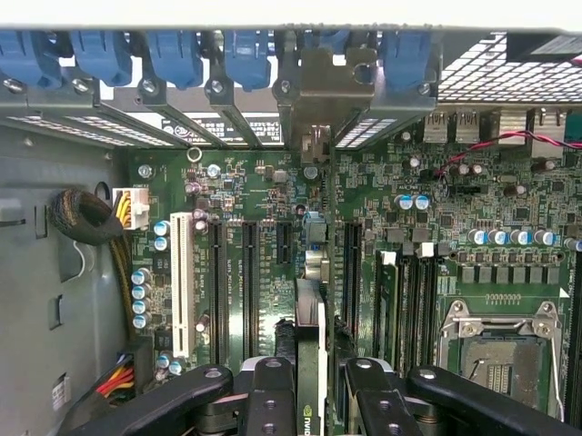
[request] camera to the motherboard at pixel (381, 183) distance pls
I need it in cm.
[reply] Around 21.5 centimetres.
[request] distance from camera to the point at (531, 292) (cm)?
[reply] Around 22.0 centimetres.
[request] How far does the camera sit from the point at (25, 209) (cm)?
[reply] Around 14.4 centimetres.
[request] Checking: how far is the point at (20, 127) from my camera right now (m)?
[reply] Around 0.133 metres.
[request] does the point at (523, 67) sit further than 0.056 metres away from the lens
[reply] Yep.
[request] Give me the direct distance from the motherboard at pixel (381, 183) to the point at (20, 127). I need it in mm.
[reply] Around 177 millimetres.
